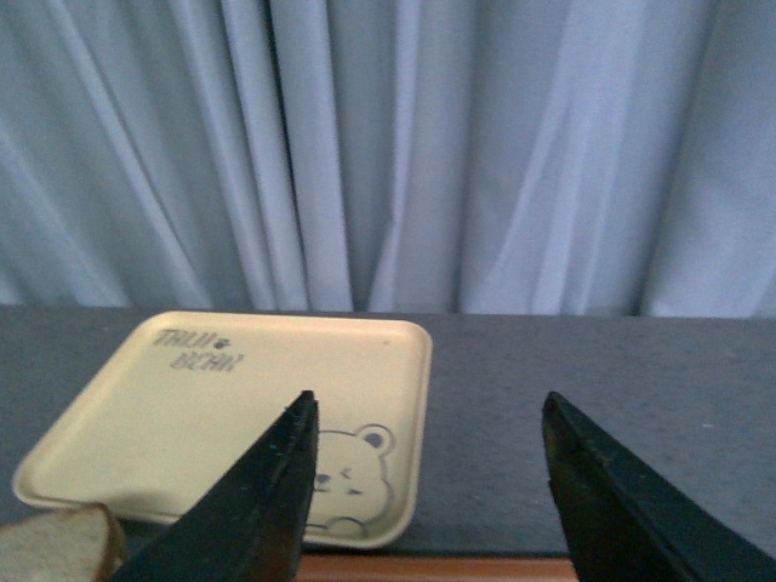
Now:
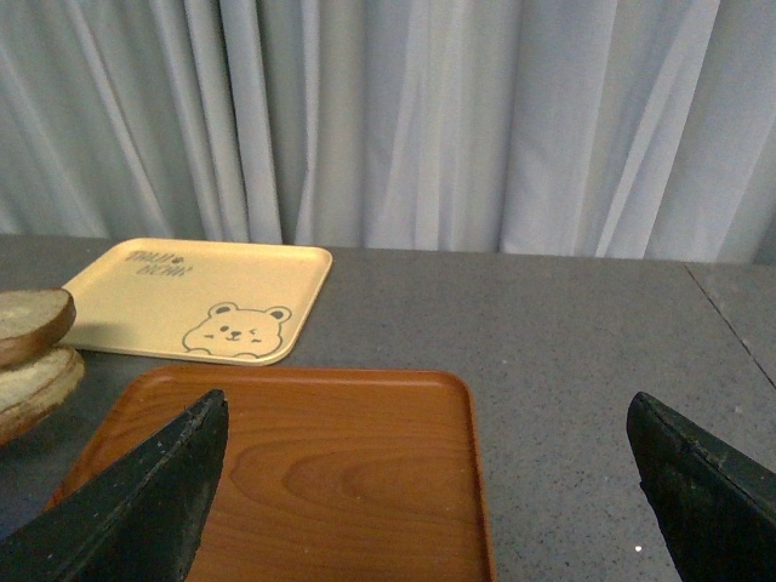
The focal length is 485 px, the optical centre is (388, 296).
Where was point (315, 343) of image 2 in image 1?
[440, 494]
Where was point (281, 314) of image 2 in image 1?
[380, 439]
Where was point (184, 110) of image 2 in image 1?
[224, 152]
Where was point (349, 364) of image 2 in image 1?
[501, 536]
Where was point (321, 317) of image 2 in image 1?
[436, 441]
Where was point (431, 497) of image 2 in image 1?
out of view
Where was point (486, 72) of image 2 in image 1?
[655, 78]
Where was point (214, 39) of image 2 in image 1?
[263, 52]
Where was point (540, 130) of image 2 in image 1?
[741, 161]
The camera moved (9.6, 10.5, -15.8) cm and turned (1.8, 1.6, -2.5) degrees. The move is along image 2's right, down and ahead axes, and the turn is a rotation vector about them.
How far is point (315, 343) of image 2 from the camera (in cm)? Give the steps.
Same point in image 1: (440, 494)
Lens distortion: small
With the camera's turn undone = (440, 494) rotated by (-1.8, -1.6, 2.5) degrees = (418, 513)
Shift in y = 513 - 343 = 170 px
Pixels from centre = 513 - 296 = 217 px
Depth = (focal length × move down - pixels from centre × move ahead) / shift = (485 × 10.5 - 217 × (-15.8)) / 170 = (5092.5 - (-3428.6)) / 170 = 8521.1 / 170 = 50.1 cm
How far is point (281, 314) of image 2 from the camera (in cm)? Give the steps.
Same point in image 1: (380, 439)
Lens distortion: small
With the camera's turn undone = (380, 439) rotated by (-1.8, -1.6, 2.5) degrees = (360, 455)
Shift in y = 455 - 314 = 141 px
Pixels from centre = 455 - 296 = 159 px
Depth = (focal length × move down - pixels from centre × move ahead) / shift = (485 × 10.5 - 159 × (-15.8)) / 141 = (5092.5 - (-2512.2)) / 141 = 7604.7 / 141 = 53.9 cm
